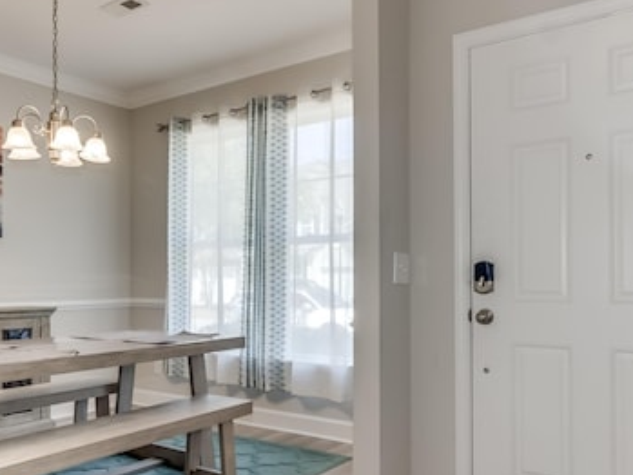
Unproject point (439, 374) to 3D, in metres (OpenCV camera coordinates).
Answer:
(0.50, 0.55, 2.33)

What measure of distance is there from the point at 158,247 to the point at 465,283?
315 centimetres

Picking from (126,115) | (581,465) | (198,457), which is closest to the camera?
(581,465)

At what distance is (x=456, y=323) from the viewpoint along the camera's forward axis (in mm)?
2290

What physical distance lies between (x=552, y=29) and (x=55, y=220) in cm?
370

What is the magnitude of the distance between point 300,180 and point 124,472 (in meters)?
2.04

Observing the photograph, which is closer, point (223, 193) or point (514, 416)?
point (514, 416)

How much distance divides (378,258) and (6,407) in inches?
75.5

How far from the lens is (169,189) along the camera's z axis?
15.3 feet

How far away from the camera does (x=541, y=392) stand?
2102 mm

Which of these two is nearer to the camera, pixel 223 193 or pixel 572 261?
pixel 572 261

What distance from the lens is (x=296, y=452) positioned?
347 cm

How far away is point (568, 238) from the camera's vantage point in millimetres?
2072

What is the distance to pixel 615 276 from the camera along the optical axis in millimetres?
1981

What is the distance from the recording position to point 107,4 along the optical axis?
341 centimetres

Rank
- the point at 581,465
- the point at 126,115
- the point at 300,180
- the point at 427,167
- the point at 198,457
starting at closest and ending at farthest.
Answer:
the point at 581,465 < the point at 427,167 < the point at 198,457 < the point at 300,180 < the point at 126,115

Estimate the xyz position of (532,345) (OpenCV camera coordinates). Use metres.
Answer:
(0.80, 0.40, 2.13)

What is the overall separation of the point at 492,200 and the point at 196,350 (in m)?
1.60

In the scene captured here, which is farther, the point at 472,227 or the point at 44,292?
the point at 44,292

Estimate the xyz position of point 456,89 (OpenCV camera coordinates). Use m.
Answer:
(0.56, -0.58, 2.33)

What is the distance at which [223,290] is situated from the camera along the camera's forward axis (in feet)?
14.2

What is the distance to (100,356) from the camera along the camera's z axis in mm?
2463

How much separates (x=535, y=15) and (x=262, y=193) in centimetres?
228
